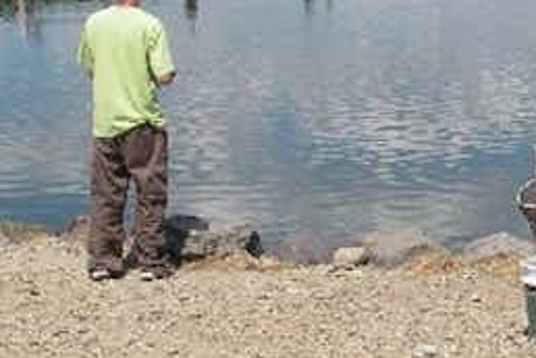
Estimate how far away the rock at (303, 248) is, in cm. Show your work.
Edge pixels: (275, 245), (333, 250)
Real size ≈ 36.4 cm
Apparent size = √((333 - 275)² + (250 - 245)²) = 58 px
Focal length ≈ 1560 px
Depth = focal length · real size / apparent size = 1560 · 36.4 / 58 = 979.0 cm
